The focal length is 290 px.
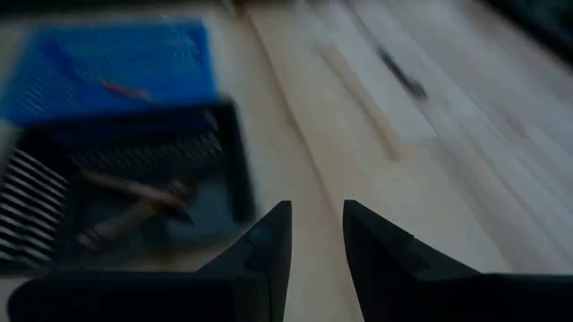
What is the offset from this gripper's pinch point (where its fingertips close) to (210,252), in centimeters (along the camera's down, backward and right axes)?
(4.7, -10.0, -6.7)

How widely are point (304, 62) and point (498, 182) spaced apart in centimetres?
23.6

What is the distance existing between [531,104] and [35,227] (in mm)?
480

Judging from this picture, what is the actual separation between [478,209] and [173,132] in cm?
26.1

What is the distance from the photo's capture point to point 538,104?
0.33m

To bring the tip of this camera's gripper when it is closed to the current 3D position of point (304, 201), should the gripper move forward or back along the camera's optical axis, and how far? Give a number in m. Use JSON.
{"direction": "forward", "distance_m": 0.129}

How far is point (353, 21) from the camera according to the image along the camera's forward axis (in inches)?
16.08

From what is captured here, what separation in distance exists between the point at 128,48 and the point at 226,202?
0.19 metres

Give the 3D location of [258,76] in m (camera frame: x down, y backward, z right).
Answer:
(-0.096, -0.327, -0.035)

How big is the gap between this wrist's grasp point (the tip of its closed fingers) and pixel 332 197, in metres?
0.14

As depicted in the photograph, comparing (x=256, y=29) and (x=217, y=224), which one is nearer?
(x=217, y=224)

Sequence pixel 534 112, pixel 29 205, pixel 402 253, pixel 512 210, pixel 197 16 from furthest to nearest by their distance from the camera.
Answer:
pixel 197 16, pixel 534 112, pixel 512 210, pixel 29 205, pixel 402 253

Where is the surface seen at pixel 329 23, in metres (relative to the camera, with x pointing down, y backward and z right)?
(-0.192, -0.403, 0.056)

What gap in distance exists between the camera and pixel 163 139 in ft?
0.77

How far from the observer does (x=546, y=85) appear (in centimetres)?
35.2

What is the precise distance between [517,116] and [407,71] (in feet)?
0.42

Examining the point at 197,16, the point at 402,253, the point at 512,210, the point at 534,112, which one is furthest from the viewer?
the point at 197,16

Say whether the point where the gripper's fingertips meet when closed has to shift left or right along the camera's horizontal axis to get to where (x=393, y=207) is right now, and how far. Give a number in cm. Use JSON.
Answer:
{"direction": "right", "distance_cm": 7.5}

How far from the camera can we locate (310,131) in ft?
0.93

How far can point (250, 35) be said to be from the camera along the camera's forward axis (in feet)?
1.22

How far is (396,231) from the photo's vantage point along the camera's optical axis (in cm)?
7.8

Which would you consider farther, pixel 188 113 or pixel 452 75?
pixel 452 75

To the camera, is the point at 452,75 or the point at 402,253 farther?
the point at 452,75

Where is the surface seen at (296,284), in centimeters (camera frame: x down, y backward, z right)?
(8.5, -20.0, 0.5)

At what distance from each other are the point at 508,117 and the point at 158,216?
0.36 m

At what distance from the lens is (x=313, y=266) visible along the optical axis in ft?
0.68

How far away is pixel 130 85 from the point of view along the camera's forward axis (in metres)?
0.30
